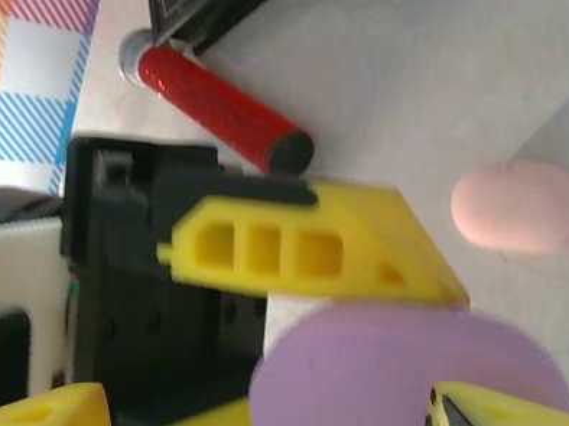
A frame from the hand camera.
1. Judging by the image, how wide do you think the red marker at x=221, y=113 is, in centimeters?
Around 3.8 cm, I'd say.
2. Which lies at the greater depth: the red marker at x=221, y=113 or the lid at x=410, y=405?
My answer is the red marker.
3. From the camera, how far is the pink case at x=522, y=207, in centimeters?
Roughly 25.1 cm.
